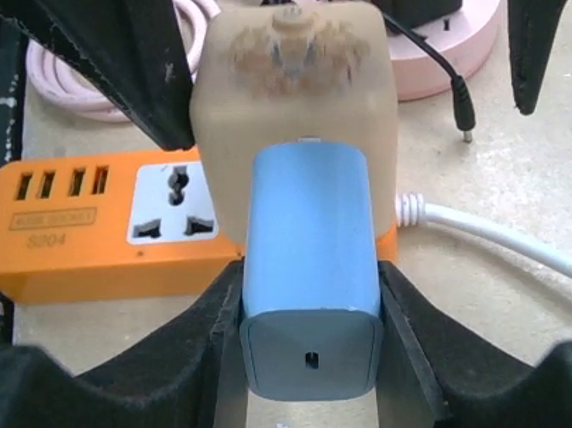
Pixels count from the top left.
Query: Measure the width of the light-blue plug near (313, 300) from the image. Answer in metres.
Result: Around 0.025 m
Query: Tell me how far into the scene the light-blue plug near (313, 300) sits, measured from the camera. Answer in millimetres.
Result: Around 110 mm
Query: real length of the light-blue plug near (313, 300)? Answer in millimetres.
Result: Around 56 mm
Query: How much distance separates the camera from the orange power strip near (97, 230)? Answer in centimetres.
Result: Around 22.5 cm
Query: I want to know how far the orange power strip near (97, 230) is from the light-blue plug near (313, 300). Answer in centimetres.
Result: Around 14.1 cm
